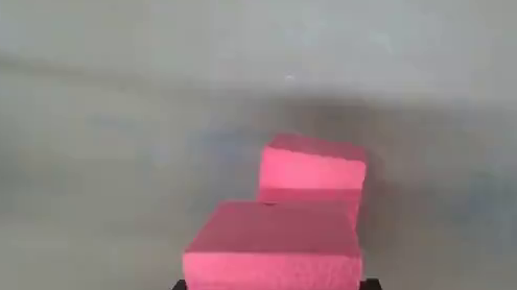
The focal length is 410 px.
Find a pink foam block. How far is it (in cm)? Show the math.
Pixel: (303, 168)
Edge pixels: (260, 167), (361, 187)
Apparent size = √((361 - 260)² + (187 - 167)²) = 103 px
Real size ≈ 6.1 cm
Depth = focal length × real size / apparent size = 410 × 6.1 / 103 = 24.3 cm
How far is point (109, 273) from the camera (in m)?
0.333
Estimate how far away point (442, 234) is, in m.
0.302
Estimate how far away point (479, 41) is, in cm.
27.0
